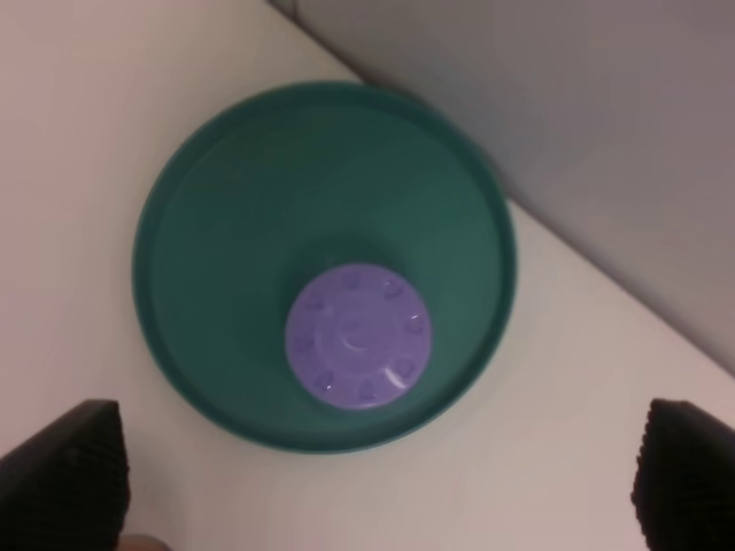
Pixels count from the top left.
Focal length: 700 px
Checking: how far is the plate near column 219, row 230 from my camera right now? Seen from the camera, the plate near column 219, row 230 lies at a depth of 421 mm.
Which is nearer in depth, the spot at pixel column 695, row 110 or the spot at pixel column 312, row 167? Of the spot at pixel column 695, row 110 and the spot at pixel column 312, row 167, the lower depth value goes to the spot at pixel column 695, row 110.
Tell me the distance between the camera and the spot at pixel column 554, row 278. The spot at pixel column 554, row 278 has a depth from the camera of 425 mm.
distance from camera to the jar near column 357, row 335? Seen from the camera, the jar near column 357, row 335 lies at a depth of 382 mm.
